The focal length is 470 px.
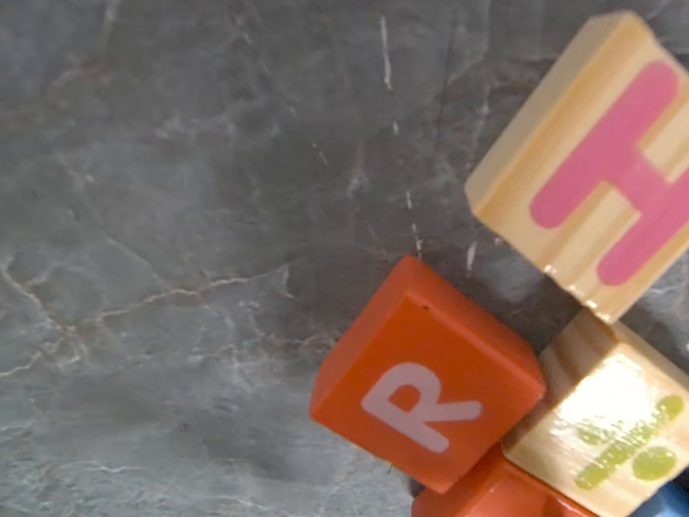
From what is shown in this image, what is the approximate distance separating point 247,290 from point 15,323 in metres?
0.045

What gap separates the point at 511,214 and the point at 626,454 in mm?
50

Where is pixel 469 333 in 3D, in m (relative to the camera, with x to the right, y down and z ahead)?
(0.020, 0.011, 0.071)

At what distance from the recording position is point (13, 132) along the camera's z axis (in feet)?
0.279

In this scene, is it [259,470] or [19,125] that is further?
[259,470]

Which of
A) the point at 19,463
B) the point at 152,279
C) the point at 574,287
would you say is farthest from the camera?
the point at 19,463

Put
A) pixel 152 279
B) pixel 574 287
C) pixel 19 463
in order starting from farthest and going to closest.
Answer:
pixel 19 463 > pixel 152 279 > pixel 574 287

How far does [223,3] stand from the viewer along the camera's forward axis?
7.4 cm

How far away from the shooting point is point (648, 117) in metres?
0.057

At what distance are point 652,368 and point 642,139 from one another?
0.036 m

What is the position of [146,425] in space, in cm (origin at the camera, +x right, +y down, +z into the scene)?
(-4.1, 3.3, 10.5)

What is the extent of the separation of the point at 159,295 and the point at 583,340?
0.252 ft

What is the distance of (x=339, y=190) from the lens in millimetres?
81

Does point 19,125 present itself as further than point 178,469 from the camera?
No

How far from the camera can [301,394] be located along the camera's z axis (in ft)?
0.320

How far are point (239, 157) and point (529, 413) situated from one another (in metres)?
0.065

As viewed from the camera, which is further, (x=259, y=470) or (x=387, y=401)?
(x=259, y=470)

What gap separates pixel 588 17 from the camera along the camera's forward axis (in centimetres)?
6.7

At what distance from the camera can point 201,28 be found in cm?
7.5

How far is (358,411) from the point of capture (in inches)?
3.11

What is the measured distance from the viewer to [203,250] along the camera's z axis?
3.48 inches

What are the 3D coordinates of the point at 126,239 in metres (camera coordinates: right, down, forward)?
(-0.037, -0.003, 0.089)

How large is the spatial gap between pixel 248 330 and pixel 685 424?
81 millimetres
